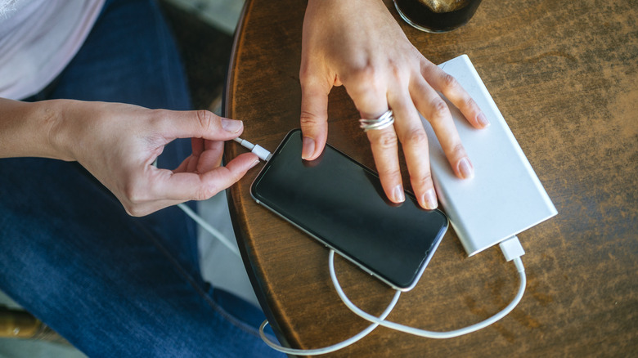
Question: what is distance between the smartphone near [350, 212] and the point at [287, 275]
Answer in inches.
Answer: Roughly 2.5 inches.

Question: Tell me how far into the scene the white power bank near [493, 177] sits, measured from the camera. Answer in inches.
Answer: It's about 12.4 inches away.

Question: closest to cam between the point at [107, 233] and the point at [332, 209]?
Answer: That would be the point at [332, 209].

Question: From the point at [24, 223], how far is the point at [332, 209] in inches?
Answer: 11.5 inches or so.

